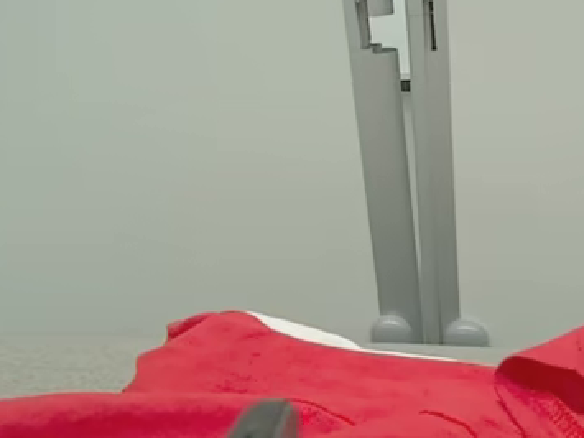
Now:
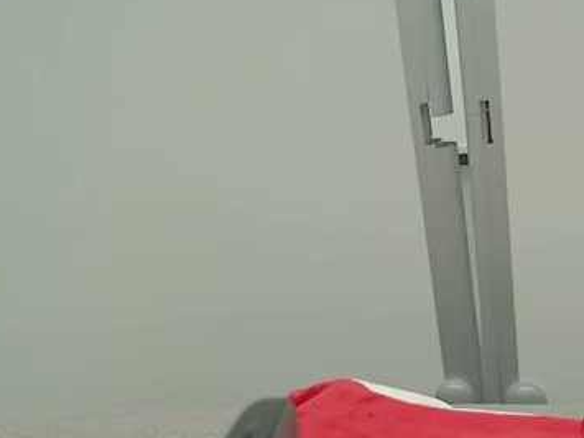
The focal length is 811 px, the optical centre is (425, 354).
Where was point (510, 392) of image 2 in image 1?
[450, 331]
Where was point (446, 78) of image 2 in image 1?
out of view
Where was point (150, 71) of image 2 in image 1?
out of view
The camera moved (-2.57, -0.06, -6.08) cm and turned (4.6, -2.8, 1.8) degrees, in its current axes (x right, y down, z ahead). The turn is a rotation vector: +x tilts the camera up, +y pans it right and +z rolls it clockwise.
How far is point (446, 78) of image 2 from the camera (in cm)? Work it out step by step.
Same point in image 1: out of view, so can't triangulate
Depth ≈ 68.7 cm
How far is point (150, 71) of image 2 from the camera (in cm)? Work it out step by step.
Same point in image 1: out of view, so can't triangulate
Depth ≈ 73.9 cm
